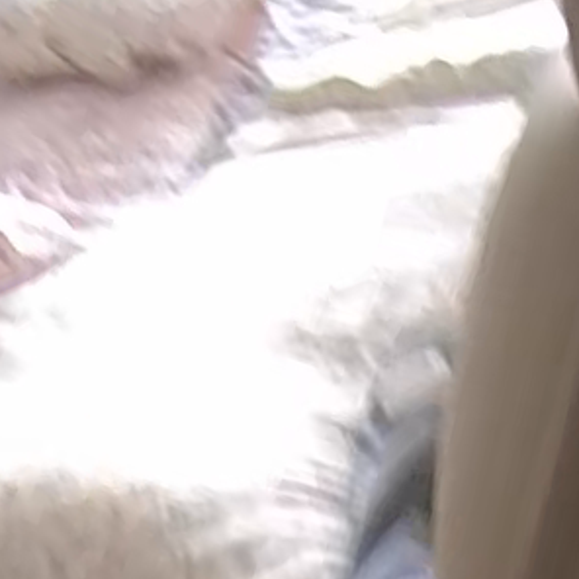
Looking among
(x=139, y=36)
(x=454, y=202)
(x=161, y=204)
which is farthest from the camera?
(x=139, y=36)

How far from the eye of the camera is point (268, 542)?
673mm

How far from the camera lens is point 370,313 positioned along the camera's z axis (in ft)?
2.823

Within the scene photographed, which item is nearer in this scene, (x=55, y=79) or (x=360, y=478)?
(x=360, y=478)

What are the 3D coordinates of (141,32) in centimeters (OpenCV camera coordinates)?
(-15.9, -27.7, 131.9)

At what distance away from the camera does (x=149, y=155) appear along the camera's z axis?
1.243m

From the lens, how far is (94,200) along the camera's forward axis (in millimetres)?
1176

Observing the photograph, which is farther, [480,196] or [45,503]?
[480,196]

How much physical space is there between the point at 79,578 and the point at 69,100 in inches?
33.04

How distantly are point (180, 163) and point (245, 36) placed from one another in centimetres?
26.1

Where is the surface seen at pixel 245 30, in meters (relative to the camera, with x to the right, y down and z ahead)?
(-0.052, -0.305, 1.444)

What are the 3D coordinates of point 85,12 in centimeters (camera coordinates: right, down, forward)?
(-22.0, -29.8, 131.8)

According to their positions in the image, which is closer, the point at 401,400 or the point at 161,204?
the point at 401,400

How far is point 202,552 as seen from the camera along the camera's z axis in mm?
657

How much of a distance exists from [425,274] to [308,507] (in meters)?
0.229

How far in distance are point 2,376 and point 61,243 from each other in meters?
0.215

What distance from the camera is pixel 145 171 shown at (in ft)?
4.040

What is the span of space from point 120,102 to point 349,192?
429 millimetres

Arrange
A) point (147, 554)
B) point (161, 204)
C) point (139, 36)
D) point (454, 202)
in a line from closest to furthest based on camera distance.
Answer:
point (147, 554) < point (454, 202) < point (161, 204) < point (139, 36)

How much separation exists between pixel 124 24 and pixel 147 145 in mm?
160

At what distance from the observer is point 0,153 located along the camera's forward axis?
126.7cm

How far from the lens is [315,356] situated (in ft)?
2.729

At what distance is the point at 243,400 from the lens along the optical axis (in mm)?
815
